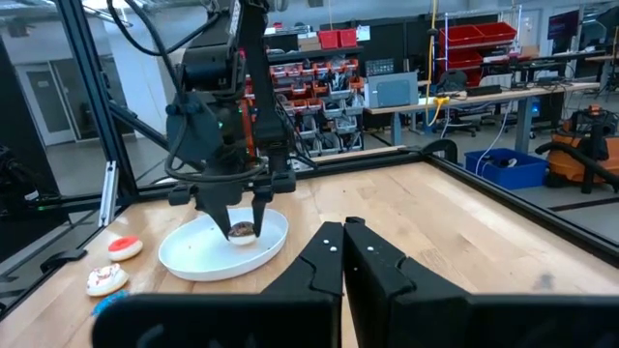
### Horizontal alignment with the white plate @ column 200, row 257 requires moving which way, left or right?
left

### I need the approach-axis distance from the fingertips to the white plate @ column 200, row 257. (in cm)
29.1cm

